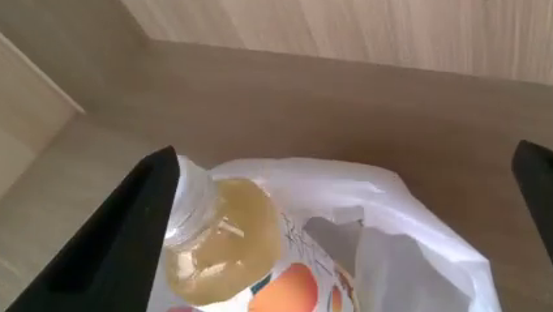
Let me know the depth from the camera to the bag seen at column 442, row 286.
265 mm

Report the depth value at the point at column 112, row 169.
490 mm

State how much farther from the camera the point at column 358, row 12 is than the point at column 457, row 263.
173 mm

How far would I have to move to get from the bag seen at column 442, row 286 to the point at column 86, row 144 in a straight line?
444 mm

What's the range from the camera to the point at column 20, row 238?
475 mm

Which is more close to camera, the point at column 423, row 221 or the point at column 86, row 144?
the point at column 423, row 221

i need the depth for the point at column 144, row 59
603 mm

